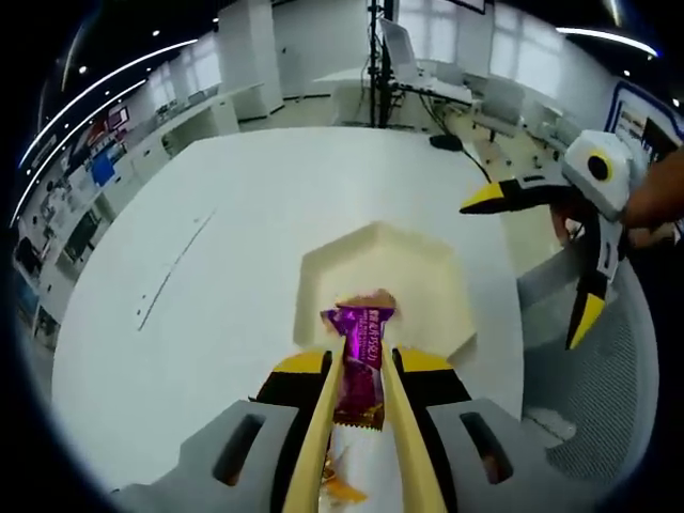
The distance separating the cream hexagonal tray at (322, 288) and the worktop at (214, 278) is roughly 0.181 m.
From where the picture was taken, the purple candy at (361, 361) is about 0.124 m away.
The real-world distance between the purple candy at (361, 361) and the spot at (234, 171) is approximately 0.587 m.
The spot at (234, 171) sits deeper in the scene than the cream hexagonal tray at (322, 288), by 0.229 m.
